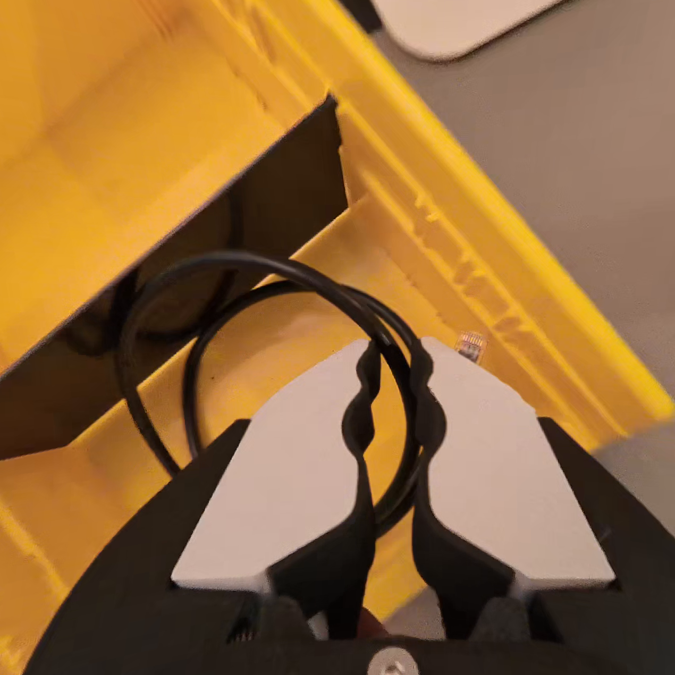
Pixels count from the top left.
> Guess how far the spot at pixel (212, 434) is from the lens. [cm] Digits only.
22
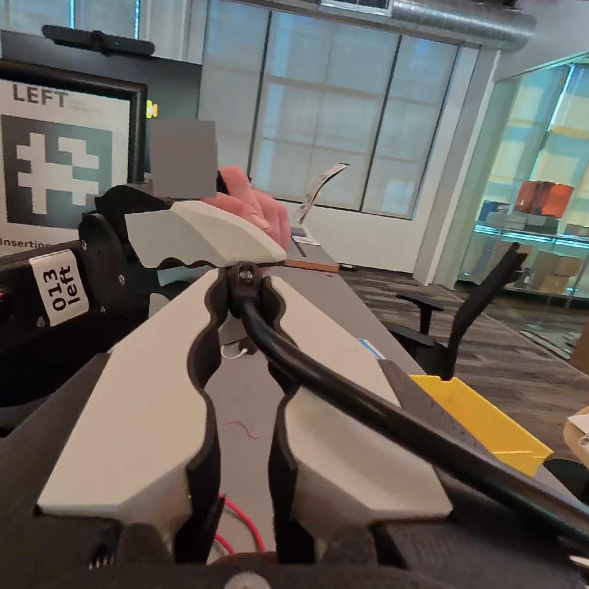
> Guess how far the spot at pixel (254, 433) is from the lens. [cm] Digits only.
66
